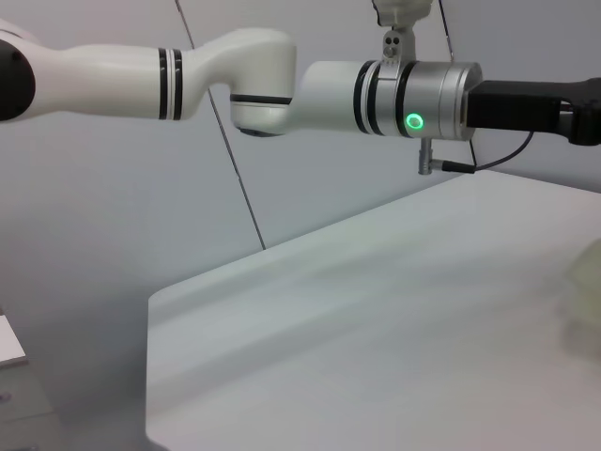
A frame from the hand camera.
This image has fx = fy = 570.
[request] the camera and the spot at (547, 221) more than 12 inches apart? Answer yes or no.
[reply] Yes.
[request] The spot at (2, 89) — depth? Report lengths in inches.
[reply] Approximately 16.0 inches.
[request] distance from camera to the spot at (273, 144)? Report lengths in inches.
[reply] Approximately 34.6 inches.
